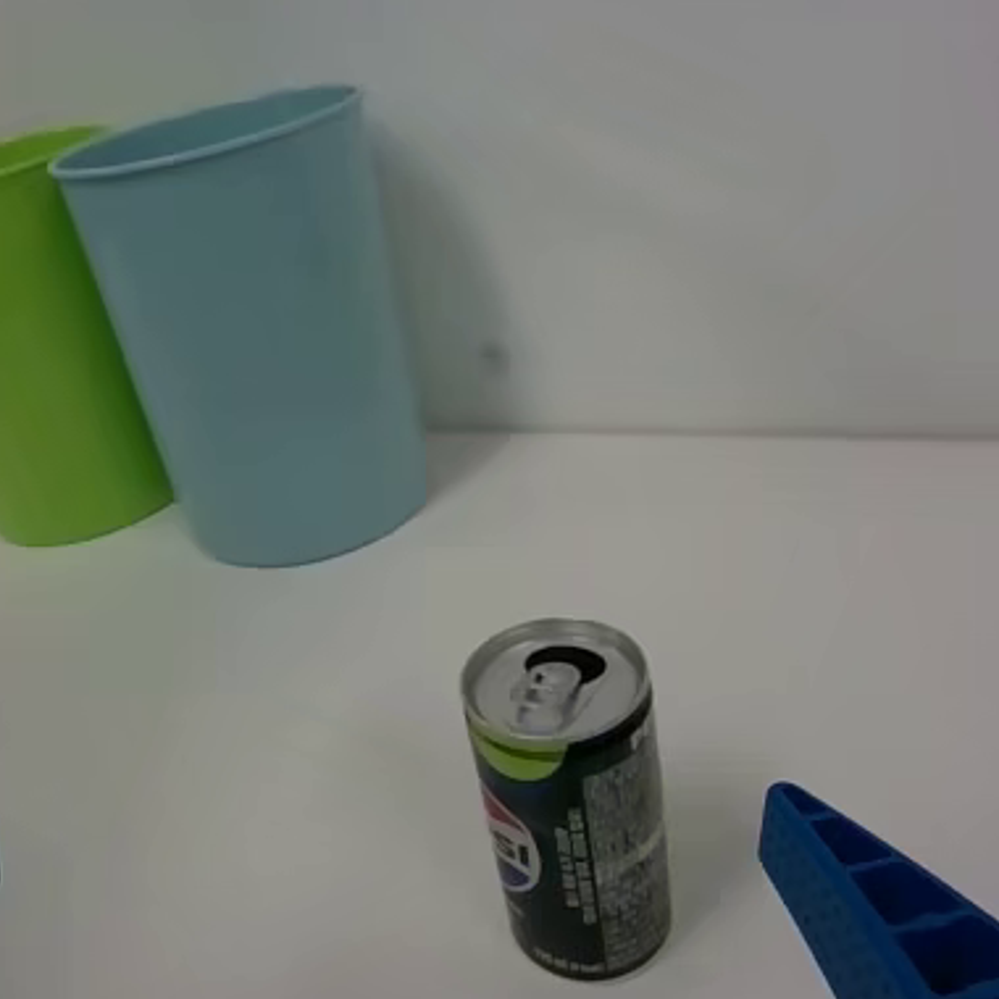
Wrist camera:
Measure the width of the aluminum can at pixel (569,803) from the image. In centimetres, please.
It's about 4.9cm across.
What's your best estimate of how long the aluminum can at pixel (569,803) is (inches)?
It's about 4.3in long.
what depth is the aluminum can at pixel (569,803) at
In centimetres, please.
Maybe 27.5cm.
